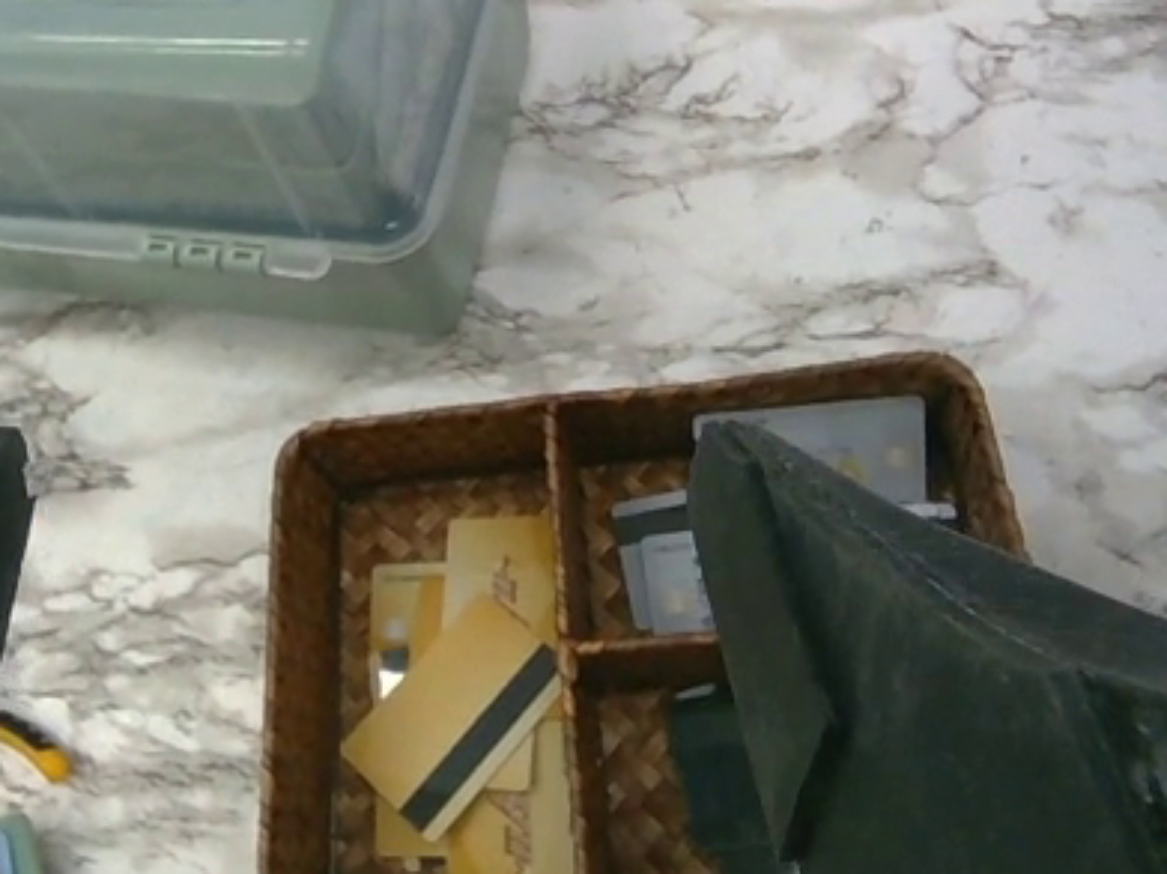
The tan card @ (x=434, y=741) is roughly 0.049 m across.
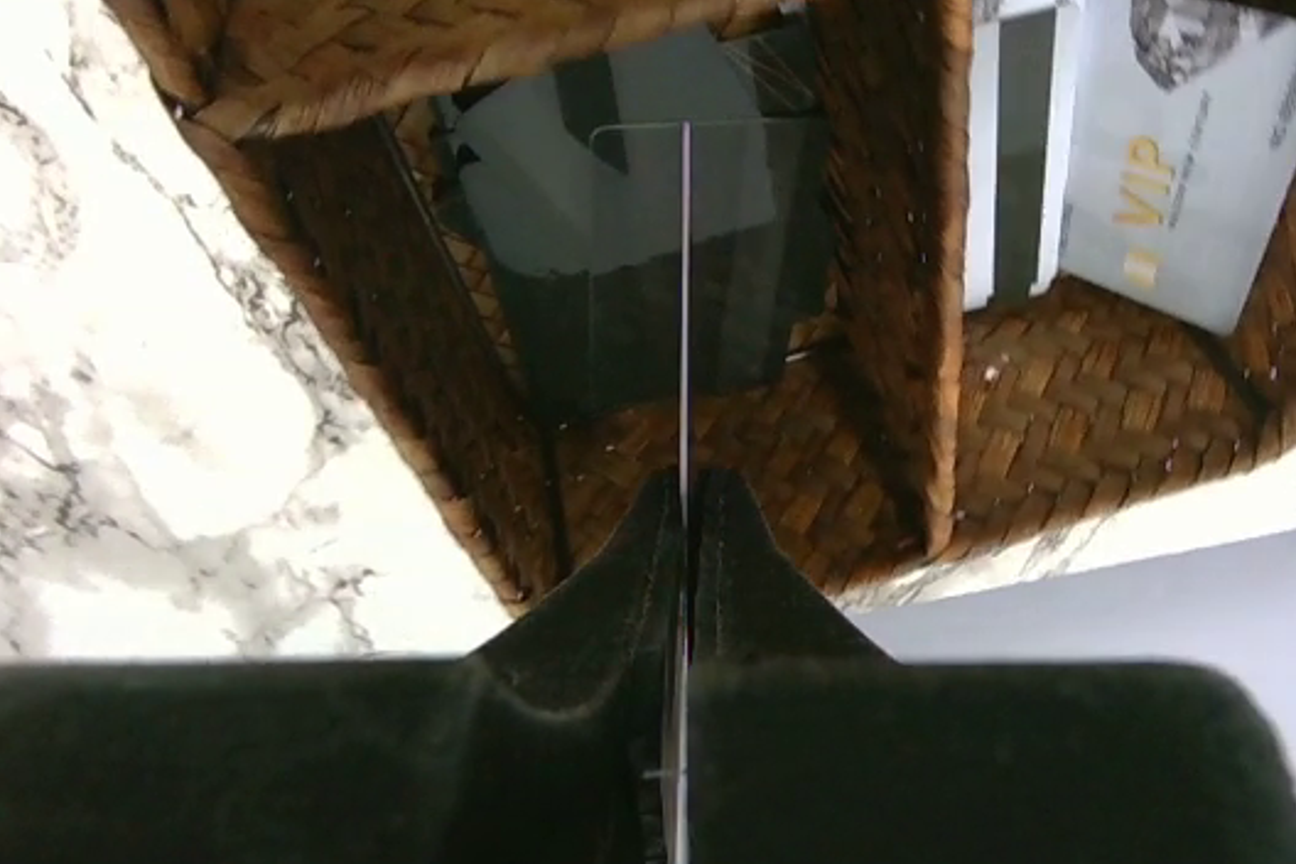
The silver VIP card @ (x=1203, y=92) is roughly 0.049 m across.
